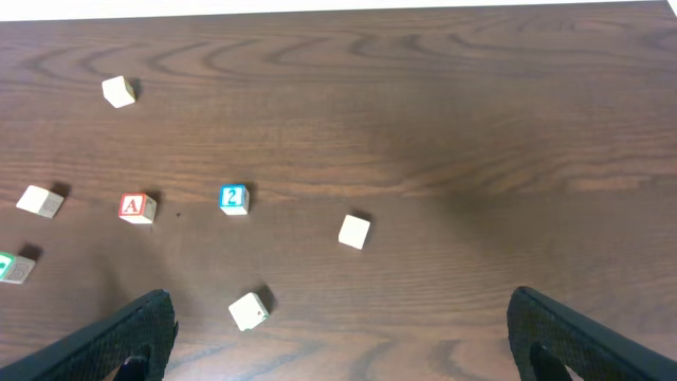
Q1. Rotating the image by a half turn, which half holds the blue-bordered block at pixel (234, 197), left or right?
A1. right

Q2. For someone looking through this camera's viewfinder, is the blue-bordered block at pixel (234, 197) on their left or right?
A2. left

